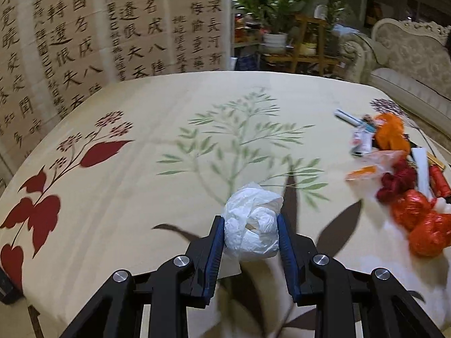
Find the distance between the red bag located at 408,210 and the camera. (in m) 0.153
Let's figure out how wide the white tissue located at 252,209 is. (in m) 0.030
